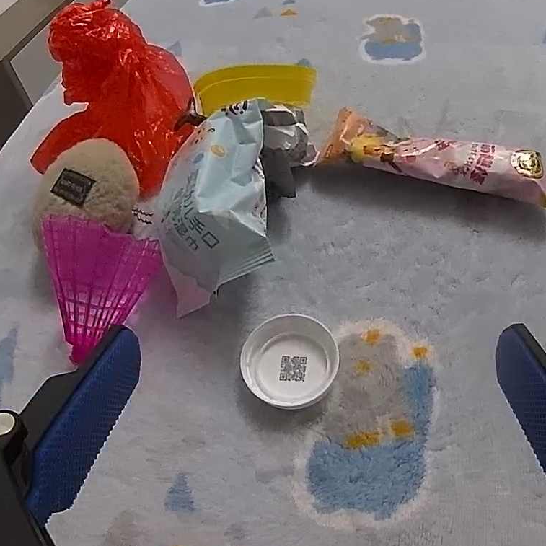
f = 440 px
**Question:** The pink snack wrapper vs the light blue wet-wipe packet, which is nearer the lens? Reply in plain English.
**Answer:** Should be the light blue wet-wipe packet.

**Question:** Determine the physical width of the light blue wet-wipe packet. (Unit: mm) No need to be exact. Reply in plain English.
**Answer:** It's about 52 millimetres across.

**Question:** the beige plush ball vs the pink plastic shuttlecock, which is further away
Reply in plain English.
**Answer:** The beige plush ball is further.

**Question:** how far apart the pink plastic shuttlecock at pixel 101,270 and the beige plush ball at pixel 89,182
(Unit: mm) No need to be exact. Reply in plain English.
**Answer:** 63 millimetres or so.

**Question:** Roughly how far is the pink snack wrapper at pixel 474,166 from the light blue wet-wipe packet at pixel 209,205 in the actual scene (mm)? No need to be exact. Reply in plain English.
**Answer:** 130 millimetres

